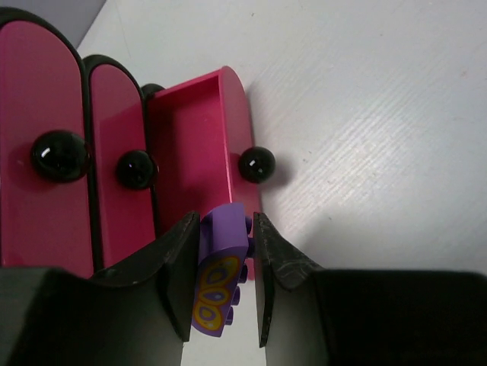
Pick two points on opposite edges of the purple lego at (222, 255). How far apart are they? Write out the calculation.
Actual size ≈ 6.5 cm
Endpoints: (215, 336), (228, 204)
Size in the image = √((228 - 215)² + (336 - 204)²) = 133 px
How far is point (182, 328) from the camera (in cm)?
9.3
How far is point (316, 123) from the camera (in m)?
0.258
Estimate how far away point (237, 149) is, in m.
0.241
